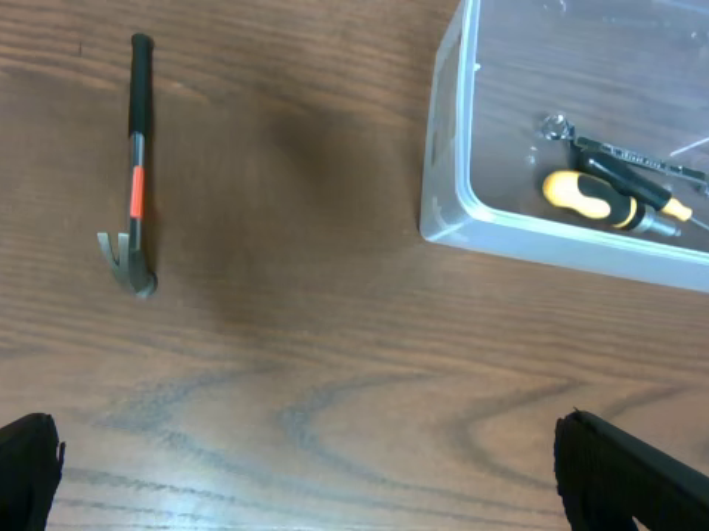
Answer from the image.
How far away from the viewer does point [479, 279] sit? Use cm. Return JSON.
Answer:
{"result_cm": 35.4}
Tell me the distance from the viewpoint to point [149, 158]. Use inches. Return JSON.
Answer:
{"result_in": 12.6}
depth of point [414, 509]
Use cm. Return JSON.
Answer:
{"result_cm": 31.2}
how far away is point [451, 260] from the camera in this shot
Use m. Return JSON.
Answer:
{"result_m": 0.352}
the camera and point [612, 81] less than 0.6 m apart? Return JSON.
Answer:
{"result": true}
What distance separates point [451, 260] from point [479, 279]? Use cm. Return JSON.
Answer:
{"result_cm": 2.5}
